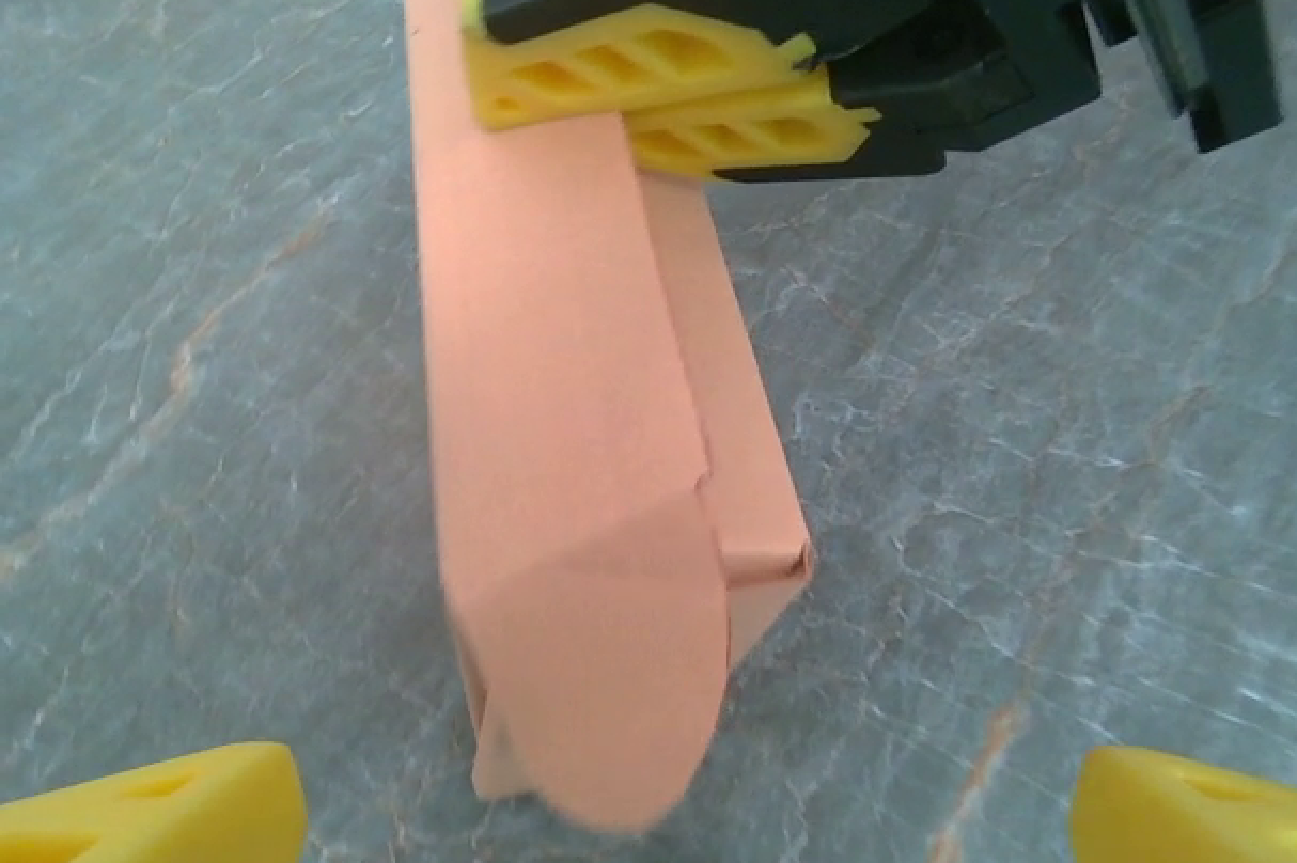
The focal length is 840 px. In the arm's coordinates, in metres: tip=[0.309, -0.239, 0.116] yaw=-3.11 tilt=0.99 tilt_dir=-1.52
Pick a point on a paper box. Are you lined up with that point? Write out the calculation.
Paper box: at (624, 535)
Going straight down, the gripper lands at: (684, 785)
Gap right in the picture ≈ -0.005 m
Gap up in the picture ≈ 0.024 m
Picture right, in the arm's axes = (cos(yaw), sin(yaw)) = (cos(-3.11), sin(-3.11)) = (-1.000, -0.032)
Picture up, in the arm's axes = (-sin(yaw), cos(yaw)) = (0.032, -1.000)
Move = gap right × picture right + gap up × picture up = -0.005 × (-1.000, -0.032) + 0.024 × (0.032, -1.000) = (0.006, -0.024) m
Target = tip + move = (0.309, -0.239) + (0.006, -0.024) = (0.315, -0.263) m
Length of the move = √(0.006² + (-0.024)²) = 0.025 m
Lined up (within 0.02 m)? 0.025 ≥ 0.02, so no
